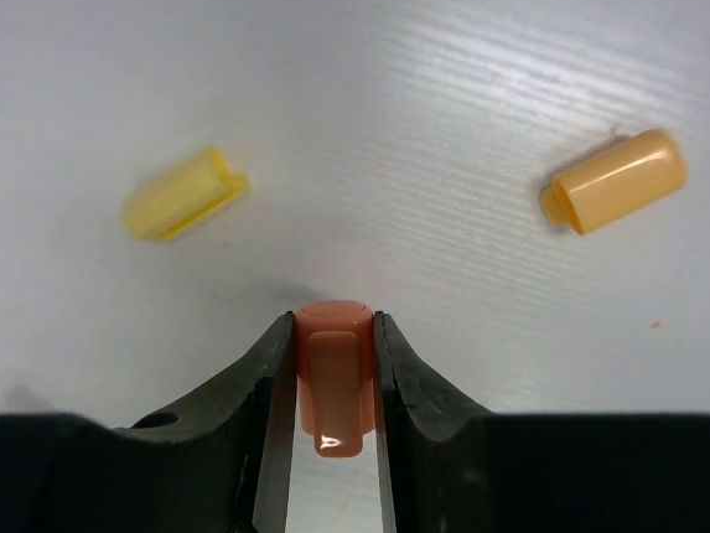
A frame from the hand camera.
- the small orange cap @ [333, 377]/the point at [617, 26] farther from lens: the point at [617, 26]
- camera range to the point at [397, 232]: 19.3 cm
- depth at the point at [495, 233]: 19.2 cm
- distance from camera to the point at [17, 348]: 20.7 cm
